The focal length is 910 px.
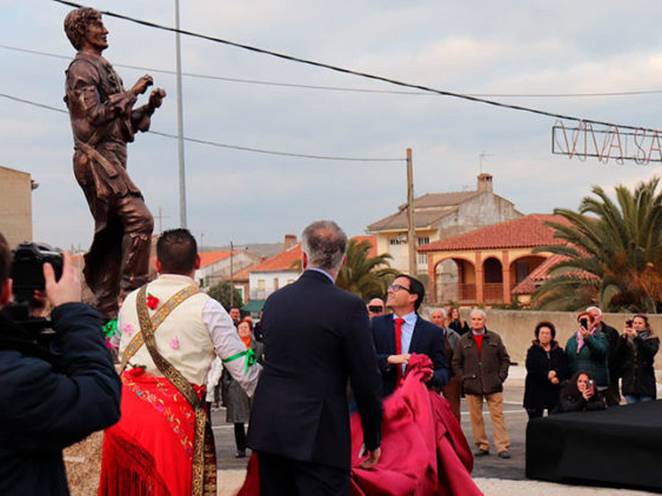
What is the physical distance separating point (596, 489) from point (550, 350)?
281 centimetres

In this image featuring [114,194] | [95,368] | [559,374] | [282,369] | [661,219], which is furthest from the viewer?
[661,219]

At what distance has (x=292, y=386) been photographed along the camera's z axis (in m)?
4.26

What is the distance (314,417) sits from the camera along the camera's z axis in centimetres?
419

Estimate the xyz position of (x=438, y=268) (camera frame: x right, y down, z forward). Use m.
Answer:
(8.34, 1.60, 70.68)

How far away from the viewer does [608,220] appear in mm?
27853

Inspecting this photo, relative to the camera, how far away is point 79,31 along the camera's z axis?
7.07 metres

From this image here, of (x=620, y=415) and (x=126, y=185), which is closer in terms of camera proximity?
(x=126, y=185)

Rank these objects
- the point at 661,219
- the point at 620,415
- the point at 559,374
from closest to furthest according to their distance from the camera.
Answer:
the point at 620,415, the point at 559,374, the point at 661,219

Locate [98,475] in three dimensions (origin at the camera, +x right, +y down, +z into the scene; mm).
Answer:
(-1534, 1499, 5944)

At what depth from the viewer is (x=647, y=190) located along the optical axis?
27508mm

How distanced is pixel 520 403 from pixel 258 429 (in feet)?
50.8

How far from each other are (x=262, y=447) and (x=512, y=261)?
49653mm

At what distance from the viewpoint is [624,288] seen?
27.2 meters

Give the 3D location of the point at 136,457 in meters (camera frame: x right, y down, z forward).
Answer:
(-0.95, 1.03, 4.42)

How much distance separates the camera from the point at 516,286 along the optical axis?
166ft

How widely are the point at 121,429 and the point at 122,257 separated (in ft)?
9.75

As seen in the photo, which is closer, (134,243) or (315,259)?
(315,259)

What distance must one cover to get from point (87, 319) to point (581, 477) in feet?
24.6

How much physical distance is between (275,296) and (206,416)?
2.42ft

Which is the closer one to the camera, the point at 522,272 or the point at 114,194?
the point at 114,194

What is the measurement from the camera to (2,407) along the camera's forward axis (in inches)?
88.5

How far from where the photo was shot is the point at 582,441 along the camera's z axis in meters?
9.09
